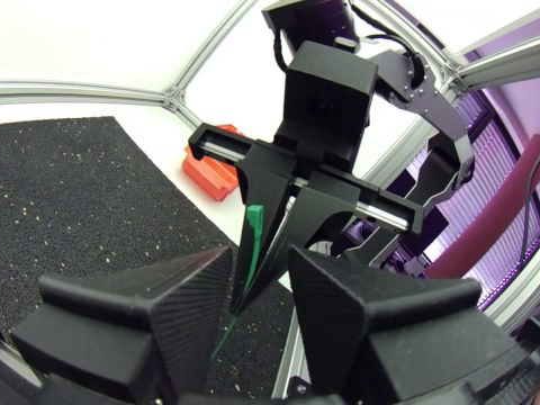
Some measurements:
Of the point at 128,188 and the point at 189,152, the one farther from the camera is the point at 189,152.
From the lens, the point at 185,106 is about 84.6 centimeters away.
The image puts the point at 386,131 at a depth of 74.7 centimeters.
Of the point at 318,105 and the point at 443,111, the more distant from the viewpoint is the point at 443,111.
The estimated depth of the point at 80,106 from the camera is 44.7 centimeters.
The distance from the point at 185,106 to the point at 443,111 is 83.4 centimeters.
